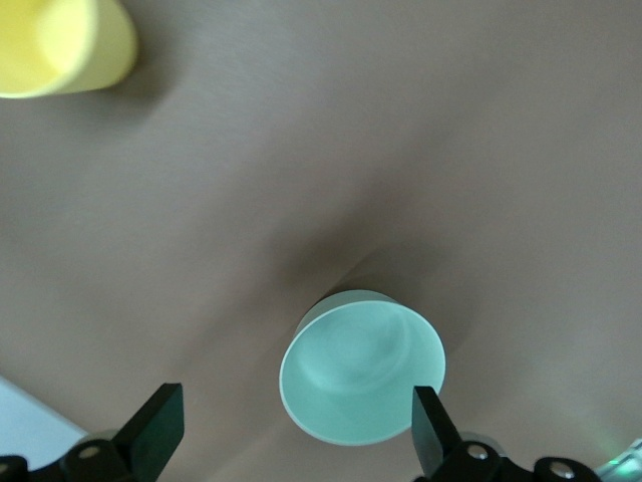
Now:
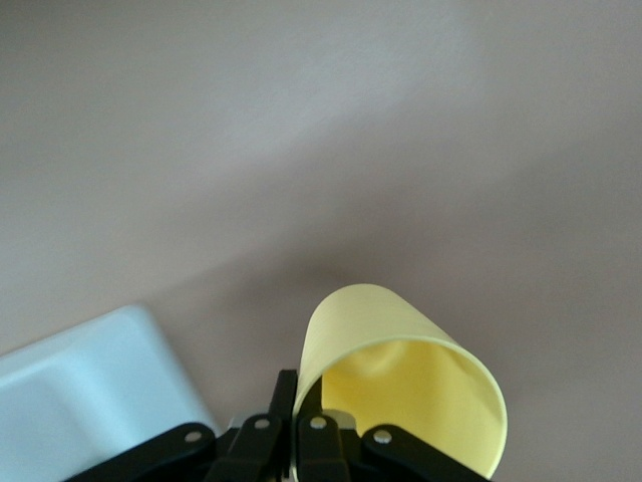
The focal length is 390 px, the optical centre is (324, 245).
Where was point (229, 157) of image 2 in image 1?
out of view
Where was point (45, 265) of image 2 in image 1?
out of view
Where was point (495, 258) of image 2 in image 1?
[202, 30]
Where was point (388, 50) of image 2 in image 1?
out of view
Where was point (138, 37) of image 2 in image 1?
out of view
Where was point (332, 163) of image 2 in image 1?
out of view
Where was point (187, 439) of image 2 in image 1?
on the gripper
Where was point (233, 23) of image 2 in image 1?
out of view
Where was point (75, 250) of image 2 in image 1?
out of view
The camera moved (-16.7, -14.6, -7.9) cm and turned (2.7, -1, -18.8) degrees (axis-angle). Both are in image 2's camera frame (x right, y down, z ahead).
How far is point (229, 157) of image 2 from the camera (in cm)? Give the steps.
Match in image 1: out of view, so can't triangulate
Depth ≈ 29.7 cm
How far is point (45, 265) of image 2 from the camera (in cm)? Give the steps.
Match in image 1: out of view, so can't triangulate
Depth ≈ 32.0 cm
